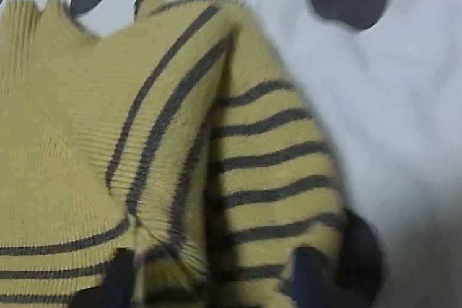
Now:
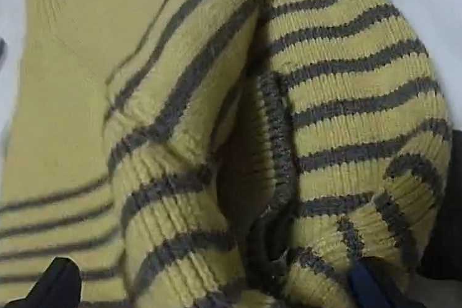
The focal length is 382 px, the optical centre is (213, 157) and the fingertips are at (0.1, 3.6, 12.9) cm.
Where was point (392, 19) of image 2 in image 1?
[298, 121]
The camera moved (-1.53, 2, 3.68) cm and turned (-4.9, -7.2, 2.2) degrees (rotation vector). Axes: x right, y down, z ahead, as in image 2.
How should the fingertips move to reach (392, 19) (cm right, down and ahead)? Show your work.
In image 1: (298, 121)
Lens distortion: too large to triangulate
Depth by eye ≈ 15.7 cm
Right of the camera ≈ 8.4 cm
Down from the camera ≈ -6.5 cm
Offset = (right, down, depth) - fingertips = (8.4, -6.5, 15.7) - (0.1, 3.6, 12.9) = (8.3, -10.1, 2.8) cm
Between the fingers? no
